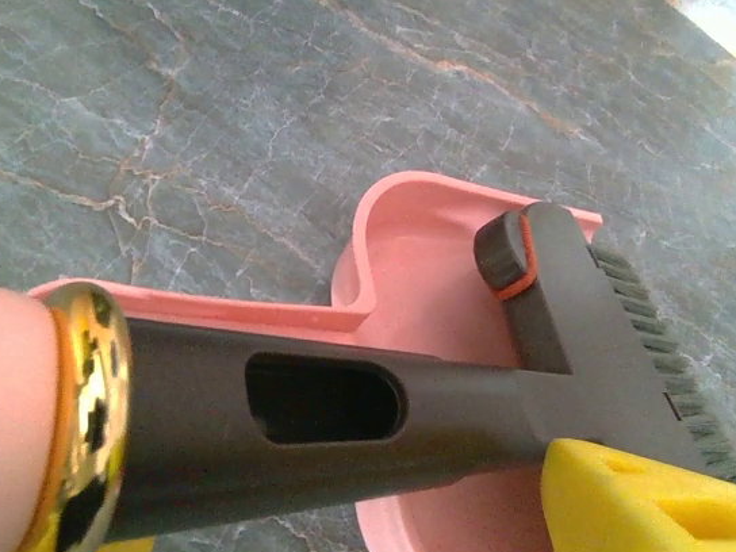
Which lies at the greater depth: the point at [464, 271] or the point at [462, 535]? Reply in plain English. -> The point at [464, 271], I'd say.
distance camera the pink dustpan @ [416, 249]
A rough figure will do. Reply in plain English. -> The camera is 197mm from the pink dustpan @ [416, 249].
